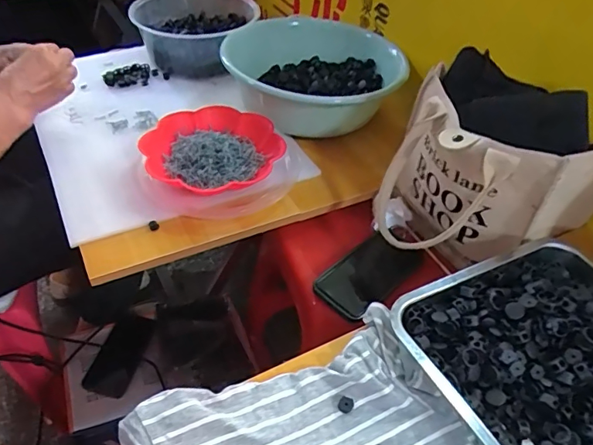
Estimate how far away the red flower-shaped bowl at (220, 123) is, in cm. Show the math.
Endpoints: (143, 162), (283, 138)
Actual size ≈ 21.2 cm
Size in pixels = sqrt((283 - 143)^2 + (162 - 138)^2) = 142 px
Focal length ≈ 480 px
Depth = focal length * actual size / size in pixels = 480 * 21.2 / 142 = 71.7 cm
